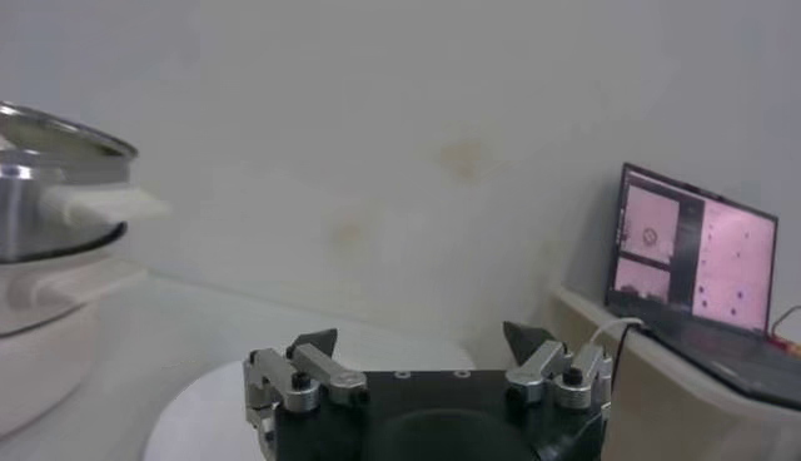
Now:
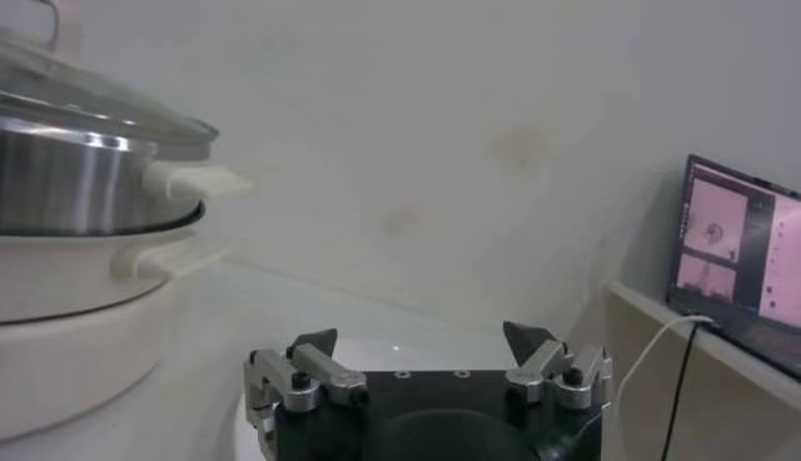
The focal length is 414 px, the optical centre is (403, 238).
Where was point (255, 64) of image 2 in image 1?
[195, 80]
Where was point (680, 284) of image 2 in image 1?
[618, 288]
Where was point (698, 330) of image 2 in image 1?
[629, 331]
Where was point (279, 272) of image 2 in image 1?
[226, 287]
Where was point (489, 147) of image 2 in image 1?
[432, 159]
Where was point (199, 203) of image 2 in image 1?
[120, 224]
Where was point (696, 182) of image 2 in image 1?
[631, 188]
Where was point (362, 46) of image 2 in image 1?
[302, 62]
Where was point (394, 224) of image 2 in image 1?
[341, 237]
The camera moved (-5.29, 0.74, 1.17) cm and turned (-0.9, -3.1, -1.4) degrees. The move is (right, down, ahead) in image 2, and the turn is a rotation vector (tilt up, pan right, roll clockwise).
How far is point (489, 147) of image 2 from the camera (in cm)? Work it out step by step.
Same point in image 1: (432, 159)
Lens distortion: small
Without the rotation = (432, 159) rotated by (0.9, 3.1, 1.4) degrees = (457, 153)
Disparity in x = 457 − 489 = -32 px
Pixels from centre = 457 − 403 = 54 px
Depth = (focal length × move right − pixels from centre × move ahead) / disparity = (414 × (-5.29) − 54 × 1.17) / (-32) = (-2190.06 − 63.18) / (-32) = -2253.24 / (-32) = 70.4 cm
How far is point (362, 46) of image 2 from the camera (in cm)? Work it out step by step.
Same point in image 1: (302, 62)
Lens distortion: small
Without the rotation = (302, 62) rotated by (0.9, 3.1, 1.4) degrees = (329, 54)
Disparity in x = 329 − 362 = -33 px
Pixels from centre = 329 − 403 = -74 px
Depth = (focal length × move right − pixels from centre × move ahead) / disparity = (414 × (-5.29) − (-74) × 1.17) / (-33) = (-2190.06 − (-86.58)) / (-33) = -2103.48 / (-33) = 63.7 cm
